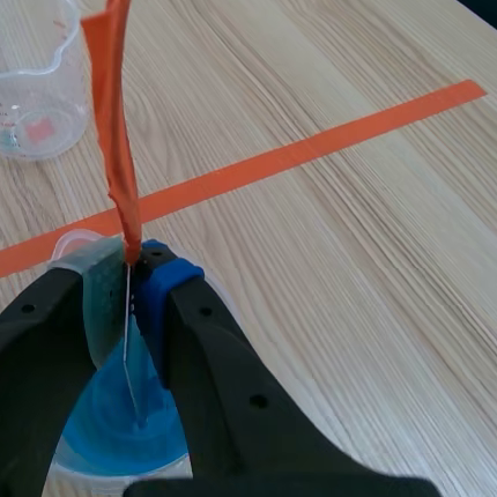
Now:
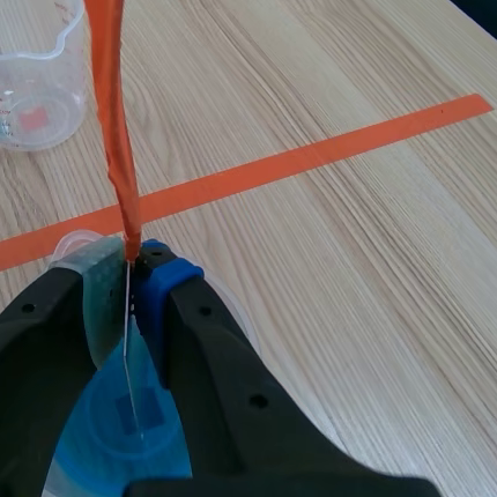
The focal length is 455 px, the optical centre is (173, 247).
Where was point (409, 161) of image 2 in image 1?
[403, 150]
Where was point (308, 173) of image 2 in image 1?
[302, 167]
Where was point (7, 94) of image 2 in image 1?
[14, 108]
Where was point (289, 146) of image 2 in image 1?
[284, 142]
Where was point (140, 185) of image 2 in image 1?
[141, 187]
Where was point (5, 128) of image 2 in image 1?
[13, 140]
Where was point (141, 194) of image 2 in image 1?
[142, 196]
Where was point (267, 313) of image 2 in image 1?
[265, 302]
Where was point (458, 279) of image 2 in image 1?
[452, 262]
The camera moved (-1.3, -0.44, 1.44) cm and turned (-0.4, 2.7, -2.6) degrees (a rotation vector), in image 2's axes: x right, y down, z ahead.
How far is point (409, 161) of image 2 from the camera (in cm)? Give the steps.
Match in image 1: (403, 150)
Lens distortion: small
Corrected for the turn = (403, 150) rotated by (0.4, -2.7, 2.6) degrees = (381, 159)
Disparity in x = 381 − 409 = -28 px
Pixels from centre = 381 − 173 = 208 px
Depth = (focal length × move right − pixels from centre × move ahead) / disparity = (455 × (-1.3) − 208 × 1.44) / (-28) = (-591.5 − 299.52) / (-28) = -891.02 / (-28) = 31.8 cm
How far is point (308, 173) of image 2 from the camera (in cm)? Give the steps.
Match in image 1: (302, 167)
Lens distortion: small
Corrected for the turn = (302, 167) rotated by (0.4, -2.7, 2.6) degrees = (283, 170)
Disparity in x = 283 − 308 = -25 px
Pixels from centre = 283 − 173 = 110 px
Depth = (focal length × move right − pixels from centre × move ahead) / disparity = (455 × (-1.3) − 110 × 1.44) / (-25) = (-591.5 − 158.4) / (-25) = -749.9 / (-25) = 30.0 cm
